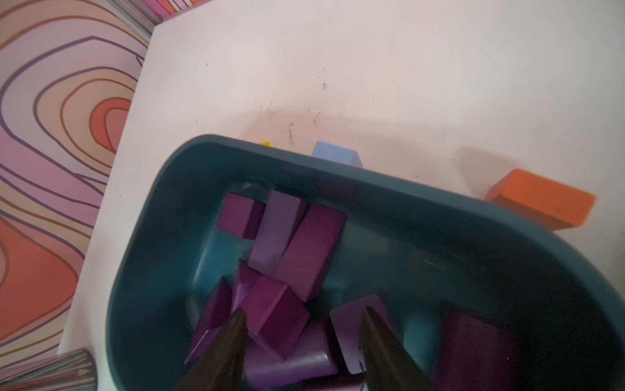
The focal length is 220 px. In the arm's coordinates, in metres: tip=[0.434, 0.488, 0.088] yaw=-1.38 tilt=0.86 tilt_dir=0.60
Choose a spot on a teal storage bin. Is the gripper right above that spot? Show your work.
Teal storage bin: pixel (430, 245)
Spot straight below the gripper: (331, 306)
Offset right in the picture: about 0.058 m
Offset up in the picture: about 0.034 m
Picture right, in the arm's axes = (cos(yaw), sin(yaw)) = (cos(-1.38), sin(-1.38)) = (0.190, -0.982)
Picture up, in the arm's axes = (-sin(yaw), cos(yaw)) = (0.982, 0.190)
Move = offset right * picture right + offset up * picture up = 0.058 * (0.190, -0.982) + 0.034 * (0.982, 0.190) = (0.044, -0.050) m
Target = tip + move = (0.434, 0.488) + (0.044, -0.050) = (0.478, 0.438) m
Length of the move = sqrt(0.044^2 + (-0.050)^2) = 0.067 m
Lined up (within 0.02 m)? 0.067 >= 0.02, so no
